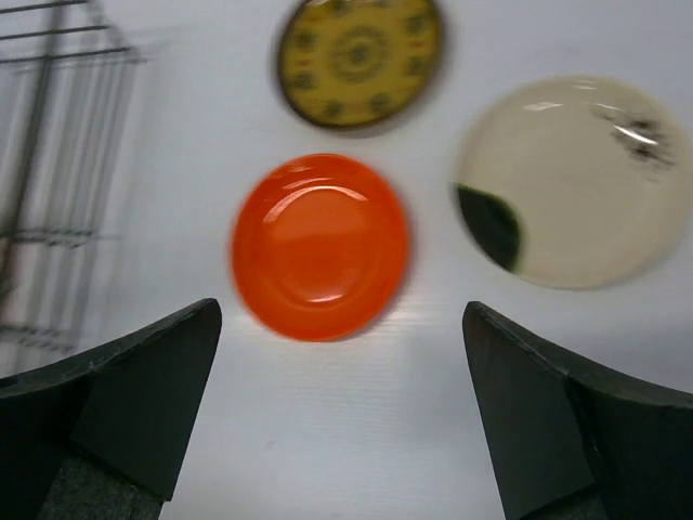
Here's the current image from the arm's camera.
Question: Which side border of the image, right or left, has less space between it and the dark blotch?
(a) left
(b) right
Answer: (b) right

Question: From the wrist camera's view, which side of the dark blotch faces toward the gripper: right or left?
(a) left
(b) right
Answer: (a) left

